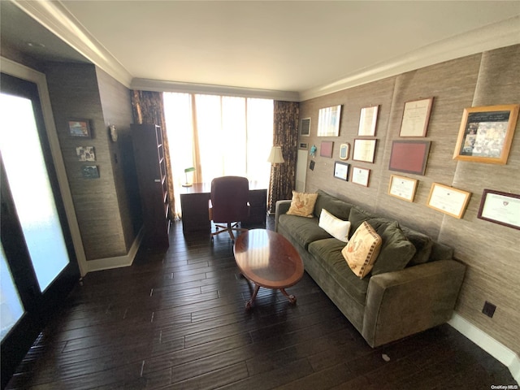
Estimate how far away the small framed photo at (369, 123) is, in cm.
256.4
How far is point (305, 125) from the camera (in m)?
4.00
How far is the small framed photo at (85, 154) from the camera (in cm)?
216.8
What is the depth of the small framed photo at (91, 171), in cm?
221.9
